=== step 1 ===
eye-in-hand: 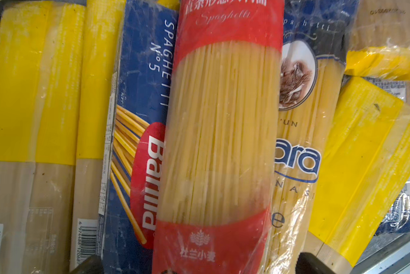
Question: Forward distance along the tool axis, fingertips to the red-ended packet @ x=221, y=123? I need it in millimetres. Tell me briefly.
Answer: Around 55 mm to go.

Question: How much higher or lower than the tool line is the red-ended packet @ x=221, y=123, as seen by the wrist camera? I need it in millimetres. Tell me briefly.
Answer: 49 mm up.

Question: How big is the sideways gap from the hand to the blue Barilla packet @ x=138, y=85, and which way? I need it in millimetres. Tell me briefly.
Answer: Best guess: 43 mm left.

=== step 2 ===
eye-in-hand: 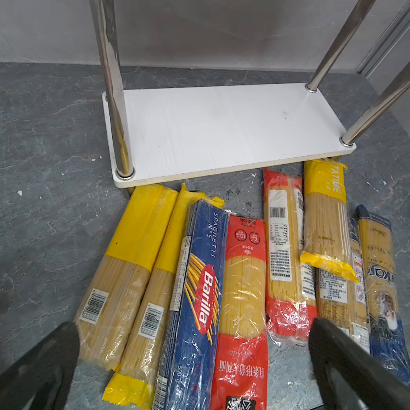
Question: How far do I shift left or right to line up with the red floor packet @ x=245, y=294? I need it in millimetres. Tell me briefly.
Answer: Approximately 80 mm right.

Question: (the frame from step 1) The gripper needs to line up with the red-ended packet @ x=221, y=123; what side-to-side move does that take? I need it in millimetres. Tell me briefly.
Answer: 14 mm right, roughly.

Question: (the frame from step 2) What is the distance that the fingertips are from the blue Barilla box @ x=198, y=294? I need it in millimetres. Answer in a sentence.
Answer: It's 233 mm.

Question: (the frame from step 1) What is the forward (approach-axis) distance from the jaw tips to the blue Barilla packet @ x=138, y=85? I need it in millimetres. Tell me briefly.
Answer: About 89 mm, forward only.

